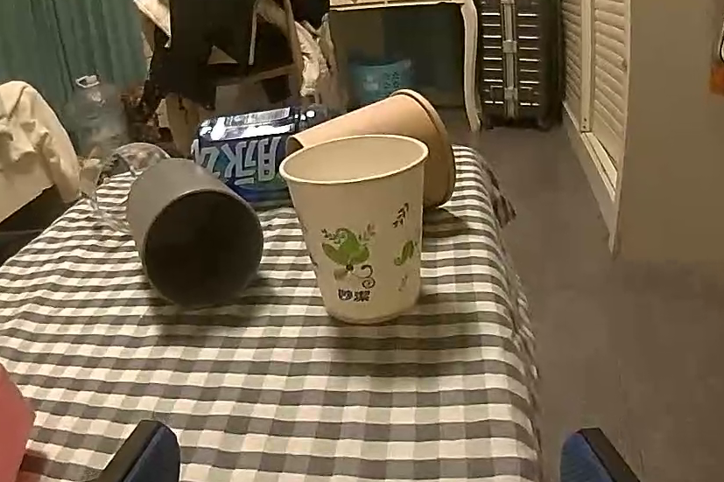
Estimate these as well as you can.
Q: If a robot sorting these two by position mixed up its rule and ordered them right-to-left instead of left-to-right, which comes first, the floral paper cup at column 354, row 190 or the grey cup at column 199, row 237?
A: The floral paper cup.
Q: In a swap of the grey cup at column 199, row 237 and the floral paper cup at column 354, row 190, is the floral paper cup at column 354, row 190's trip across the image toward the left or right?
A: Left.
